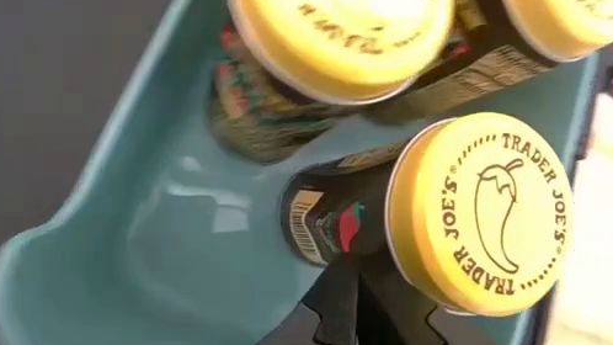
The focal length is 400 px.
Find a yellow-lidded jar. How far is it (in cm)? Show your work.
Location: (345, 32)
Edge pixels: (244, 40), (444, 40)
Apparent span = 444 - 244 = 200 px
Real span ≈ 4.3 cm
Depth = focal length × real span / apparent span = 400 × 4.3 / 200 = 8.6 cm
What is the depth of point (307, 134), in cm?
12.8
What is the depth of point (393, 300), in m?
0.08
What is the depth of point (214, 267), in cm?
17.2
